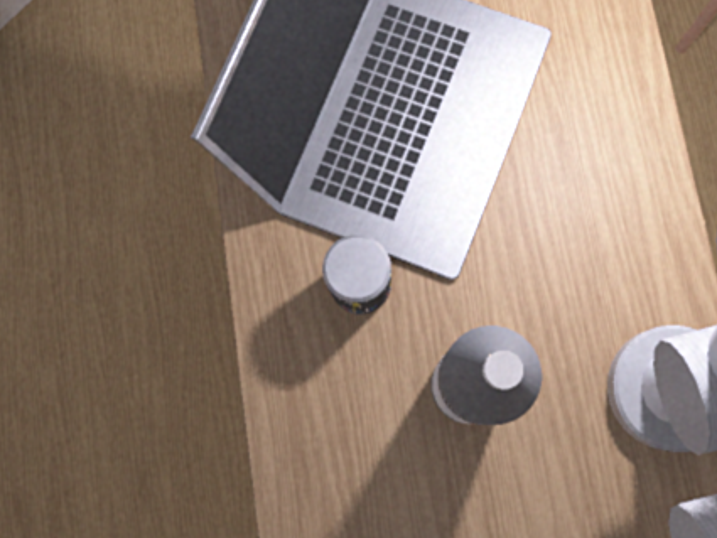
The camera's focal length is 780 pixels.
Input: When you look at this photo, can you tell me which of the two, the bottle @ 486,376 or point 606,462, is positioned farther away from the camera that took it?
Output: Point 606,462 is the farther one.
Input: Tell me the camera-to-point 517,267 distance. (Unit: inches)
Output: 37.1 inches from the camera.
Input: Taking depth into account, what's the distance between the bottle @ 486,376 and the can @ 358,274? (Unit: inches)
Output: approx 10.2 inches
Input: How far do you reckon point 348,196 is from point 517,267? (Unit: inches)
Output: I'd say 8.7 inches.
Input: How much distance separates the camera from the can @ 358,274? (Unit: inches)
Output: The depth is 33.0 inches.
